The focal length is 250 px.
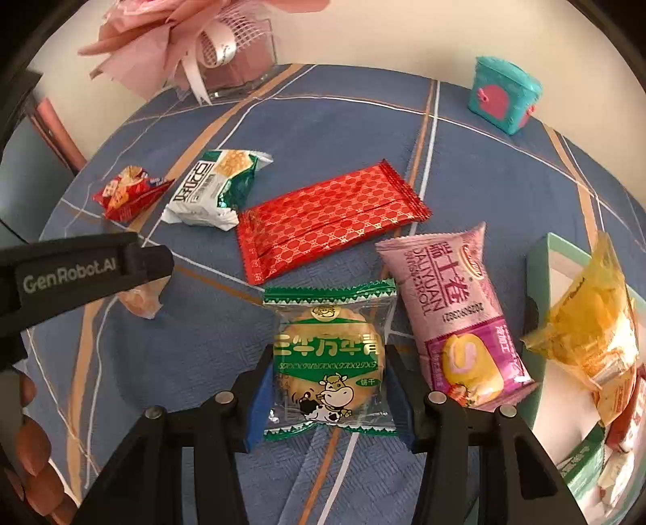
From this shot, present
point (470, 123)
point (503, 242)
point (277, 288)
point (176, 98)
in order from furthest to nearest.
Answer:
point (176, 98) → point (470, 123) → point (503, 242) → point (277, 288)

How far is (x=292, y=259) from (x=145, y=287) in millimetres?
92

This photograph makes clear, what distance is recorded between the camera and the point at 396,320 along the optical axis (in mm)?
132

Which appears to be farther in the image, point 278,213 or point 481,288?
point 278,213

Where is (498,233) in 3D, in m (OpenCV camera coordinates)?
(0.124, -0.037, 0.147)

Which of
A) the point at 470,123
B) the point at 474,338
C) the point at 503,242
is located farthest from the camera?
the point at 470,123

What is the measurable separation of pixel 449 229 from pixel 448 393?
11.0cm

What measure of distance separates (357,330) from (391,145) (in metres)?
0.167

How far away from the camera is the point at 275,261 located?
146mm

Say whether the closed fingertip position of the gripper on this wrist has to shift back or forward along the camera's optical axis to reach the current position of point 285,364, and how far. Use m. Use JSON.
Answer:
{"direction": "back", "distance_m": 0.026}

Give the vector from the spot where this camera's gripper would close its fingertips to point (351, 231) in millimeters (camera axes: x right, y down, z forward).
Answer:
(13, -68, 17)

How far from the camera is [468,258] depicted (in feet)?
0.337

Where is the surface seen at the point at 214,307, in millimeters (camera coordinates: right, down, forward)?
(-70, 15, 143)

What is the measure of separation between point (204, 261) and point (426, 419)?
15.9 centimetres

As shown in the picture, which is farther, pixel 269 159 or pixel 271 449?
pixel 269 159

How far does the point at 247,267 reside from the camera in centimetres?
14.8

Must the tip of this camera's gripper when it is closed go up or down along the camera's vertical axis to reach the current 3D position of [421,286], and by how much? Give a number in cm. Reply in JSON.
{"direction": "up", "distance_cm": 3.5}

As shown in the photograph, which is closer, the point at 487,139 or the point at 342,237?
the point at 342,237

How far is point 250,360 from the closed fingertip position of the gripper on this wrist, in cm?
4.4

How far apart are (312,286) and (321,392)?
6.5 cm

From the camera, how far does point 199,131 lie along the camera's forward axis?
0.759 ft

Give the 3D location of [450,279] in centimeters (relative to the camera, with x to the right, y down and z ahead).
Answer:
(5.5, -0.2, 10.2)

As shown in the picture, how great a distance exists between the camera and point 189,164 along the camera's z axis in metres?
0.205

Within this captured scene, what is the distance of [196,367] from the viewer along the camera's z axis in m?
0.129

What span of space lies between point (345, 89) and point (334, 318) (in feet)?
0.961

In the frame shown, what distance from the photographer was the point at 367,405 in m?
0.098

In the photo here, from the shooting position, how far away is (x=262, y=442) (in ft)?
0.363
